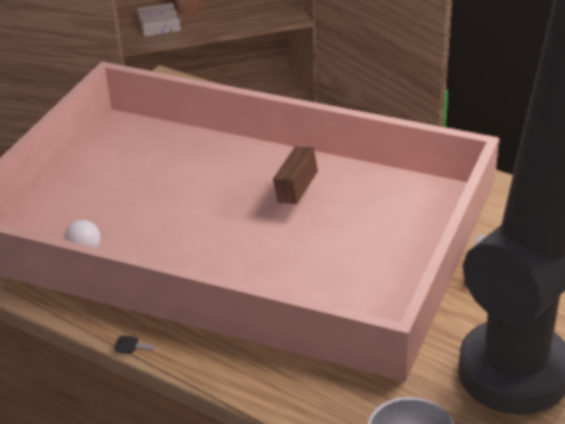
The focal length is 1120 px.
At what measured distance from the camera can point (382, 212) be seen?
1482 millimetres

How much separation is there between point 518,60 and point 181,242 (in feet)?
5.262

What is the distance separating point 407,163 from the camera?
60.97 inches

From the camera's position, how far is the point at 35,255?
1.357m

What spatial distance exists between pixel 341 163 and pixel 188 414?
1029mm

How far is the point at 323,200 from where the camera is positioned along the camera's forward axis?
1.506 meters

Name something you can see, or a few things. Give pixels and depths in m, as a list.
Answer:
- ball [83,234]: 1.400 m
- block [295,175]: 1.435 m

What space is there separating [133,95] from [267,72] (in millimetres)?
1057

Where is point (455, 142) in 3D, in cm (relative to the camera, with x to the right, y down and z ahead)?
(23.1, -9.4, 149.8)

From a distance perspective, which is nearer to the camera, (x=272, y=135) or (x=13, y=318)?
(x=13, y=318)

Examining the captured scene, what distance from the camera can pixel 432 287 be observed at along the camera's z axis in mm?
1268

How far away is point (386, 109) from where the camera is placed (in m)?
2.356

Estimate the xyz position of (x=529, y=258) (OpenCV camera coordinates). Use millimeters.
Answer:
(239, 45, 1077)

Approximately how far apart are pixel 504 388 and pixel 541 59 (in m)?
0.376

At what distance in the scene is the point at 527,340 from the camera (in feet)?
3.793

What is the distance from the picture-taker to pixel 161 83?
5.376 feet

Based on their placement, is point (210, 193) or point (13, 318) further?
point (210, 193)
